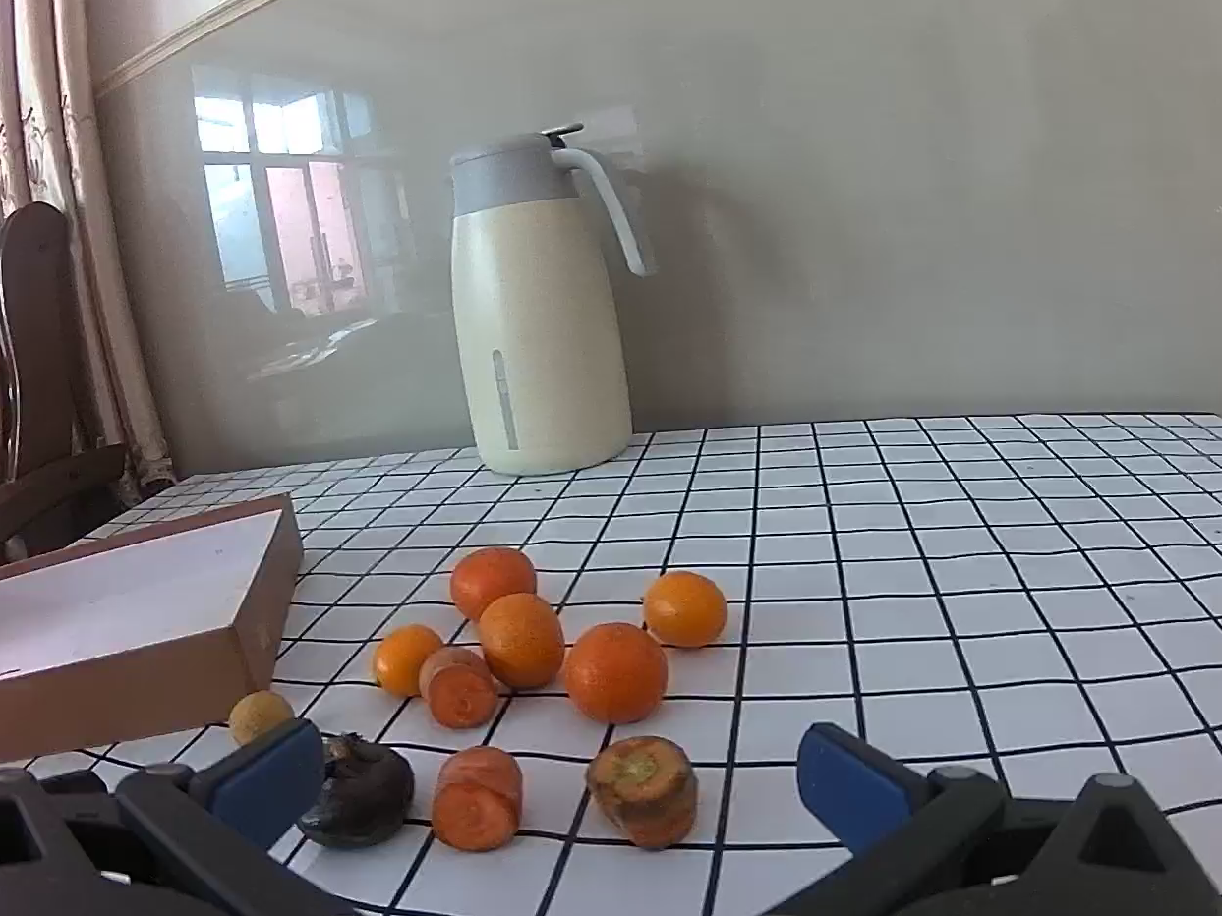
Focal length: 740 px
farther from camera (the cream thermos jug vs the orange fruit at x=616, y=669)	the cream thermos jug
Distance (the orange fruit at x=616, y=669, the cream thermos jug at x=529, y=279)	35.9 centimeters
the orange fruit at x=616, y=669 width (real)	3.8 centimeters
